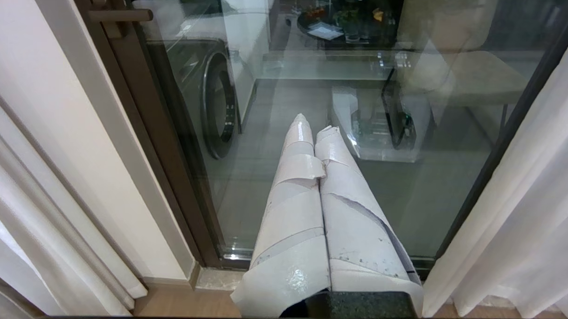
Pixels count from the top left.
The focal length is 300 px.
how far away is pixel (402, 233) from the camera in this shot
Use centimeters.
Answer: ~109.0 cm
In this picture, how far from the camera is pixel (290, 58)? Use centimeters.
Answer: ~68.3 cm
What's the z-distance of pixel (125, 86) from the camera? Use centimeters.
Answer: ~71.4 cm
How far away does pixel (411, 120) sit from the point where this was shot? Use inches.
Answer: ~29.9 in
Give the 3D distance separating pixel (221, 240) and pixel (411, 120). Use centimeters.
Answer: ~86.0 cm
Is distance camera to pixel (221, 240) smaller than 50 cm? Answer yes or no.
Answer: No
